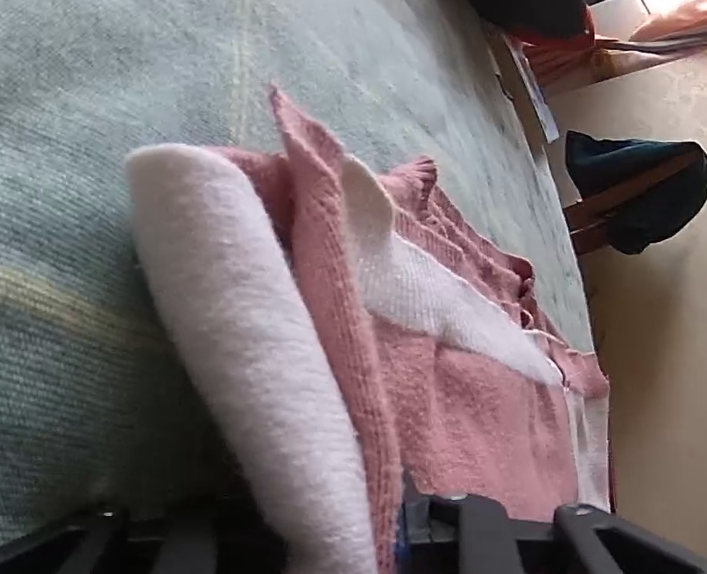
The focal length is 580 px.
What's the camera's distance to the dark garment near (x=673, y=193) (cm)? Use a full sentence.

The range from the camera to the dark garment near (x=673, y=193) is 139.4 cm.

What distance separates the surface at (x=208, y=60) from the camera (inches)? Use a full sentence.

The camera is separated from the surface at (x=208, y=60) by 6.3 in.

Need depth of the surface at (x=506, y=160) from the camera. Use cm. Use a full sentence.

The surface at (x=506, y=160) has a depth from the camera of 54.0 cm.

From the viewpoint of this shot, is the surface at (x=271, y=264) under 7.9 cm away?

No

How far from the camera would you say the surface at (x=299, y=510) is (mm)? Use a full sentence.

Measured from the camera, the surface at (x=299, y=510) is 89 mm away.

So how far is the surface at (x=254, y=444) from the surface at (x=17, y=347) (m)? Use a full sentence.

Between the surface at (x=254, y=444) and the surface at (x=17, y=347), the distance is 0.044 m.

